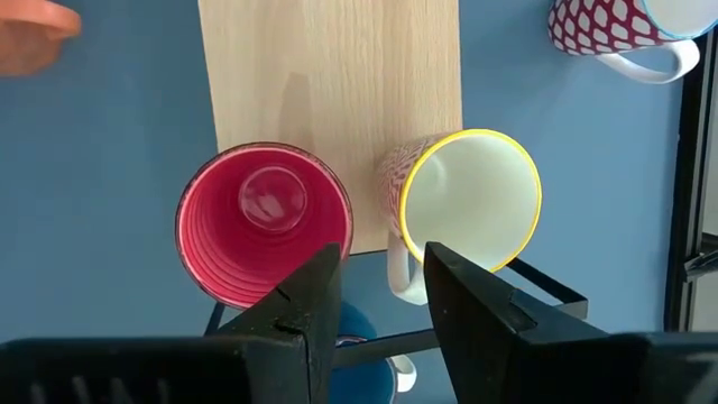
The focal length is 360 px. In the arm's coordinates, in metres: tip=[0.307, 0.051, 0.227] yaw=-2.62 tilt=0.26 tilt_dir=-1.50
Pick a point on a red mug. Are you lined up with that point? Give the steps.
Red mug: at (264, 225)
Where the gripper would land: (343, 197)
Offset right in the image ≈ -0.061 m
Offset up in the image ≈ -0.018 m
Image right, in the arm's axes = (cos(yaw), sin(yaw)) = (cos(-2.62), sin(-2.62)) = (-0.867, -0.498)
Image up, in the arm's axes = (-sin(yaw), cos(yaw)) = (0.498, -0.867)
Move = offset right * image right + offset up * image up = -0.061 * (-0.867, -0.498) + (-0.018) * (0.498, -0.867) = (0.044, 0.046) m
New position = tip + move = (0.307, 0.051) + (0.044, 0.046) = (0.351, 0.097) m
Length of the move = sqrt(0.044^2 + 0.046^2) = 0.064 m
Lined up (within 0.02 m)? 0.064 >= 0.02, so no
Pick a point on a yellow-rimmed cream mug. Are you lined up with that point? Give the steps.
Yellow-rimmed cream mug: at (471, 202)
Where the gripper would land: (343, 197)
Offset right in the image ≈ 0.080 m
Offset up in the image ≈ 0.003 m
Image right, in the arm's axes = (cos(yaw), sin(yaw)) = (cos(-2.62), sin(-2.62)) = (-0.867, -0.498)
Image up, in the arm's axes = (-sin(yaw), cos(yaw)) = (0.498, -0.867)
Move = offset right * image right + offset up * image up = 0.080 * (-0.867, -0.498) + 0.003 * (0.498, -0.867) = (-0.068, -0.042) m
New position = tip + move = (0.307, 0.051) + (-0.068, -0.042) = (0.239, 0.009) m
Length of the move = sqrt((-0.068)^2 + (-0.042)^2) = 0.080 m
Lined up (within 0.02 m)? 0.080 >= 0.02, so no
